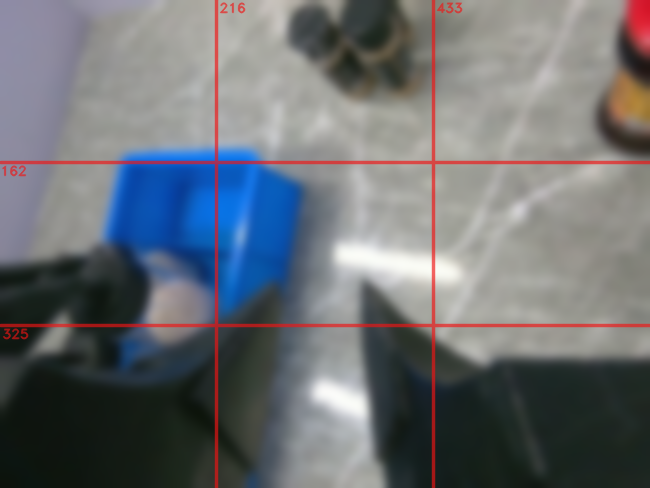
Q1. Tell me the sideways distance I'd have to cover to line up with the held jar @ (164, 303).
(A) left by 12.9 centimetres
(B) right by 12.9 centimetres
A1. (A)

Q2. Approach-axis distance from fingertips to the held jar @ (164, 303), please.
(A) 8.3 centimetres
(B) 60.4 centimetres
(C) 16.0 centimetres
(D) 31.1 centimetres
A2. (A)

